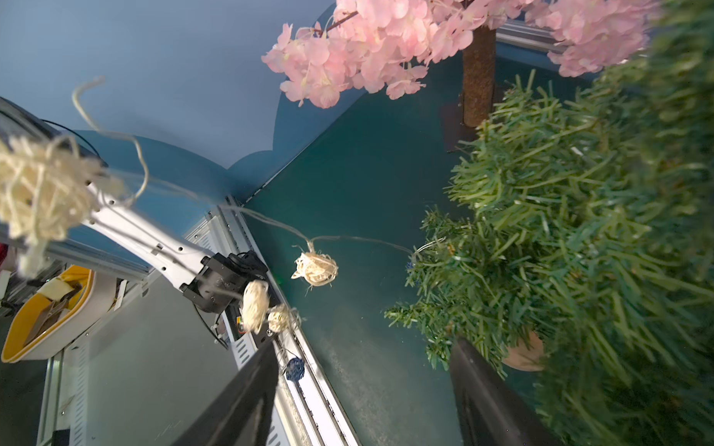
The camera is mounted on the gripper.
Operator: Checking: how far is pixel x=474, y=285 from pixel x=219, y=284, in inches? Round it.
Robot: ~16 in
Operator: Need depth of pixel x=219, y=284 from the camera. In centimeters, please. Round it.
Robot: ~43 cm
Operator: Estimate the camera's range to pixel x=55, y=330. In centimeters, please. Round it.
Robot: ~65 cm
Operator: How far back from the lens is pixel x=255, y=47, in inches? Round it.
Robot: ~23 in
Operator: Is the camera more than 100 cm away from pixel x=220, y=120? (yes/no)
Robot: no
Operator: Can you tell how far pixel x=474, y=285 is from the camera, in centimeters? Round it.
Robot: ~16 cm
